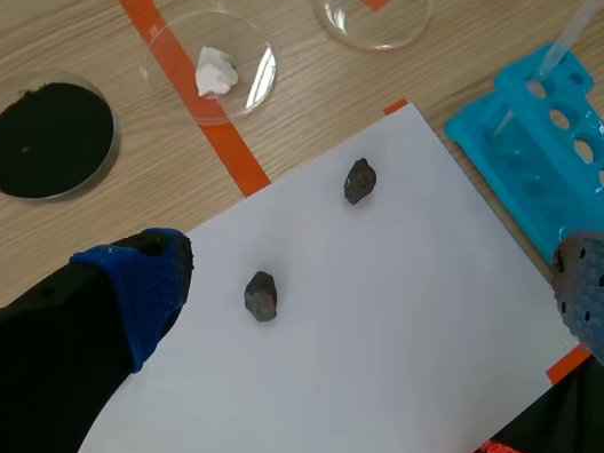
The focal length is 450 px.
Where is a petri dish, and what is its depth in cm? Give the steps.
Location: (211, 26)
Opposite edges: (153, 95), (267, 38)
Span in pixels = sqrt((267 - 153)^2 + (95 - 38)^2) = 127 px
Real span: about 9.0 cm
Depth = focal length * real span / span in pixels = 450 * 9.0 / 127 = 31.9 cm
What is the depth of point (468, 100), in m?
0.330
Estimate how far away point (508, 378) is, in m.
0.283
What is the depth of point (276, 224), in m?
0.291
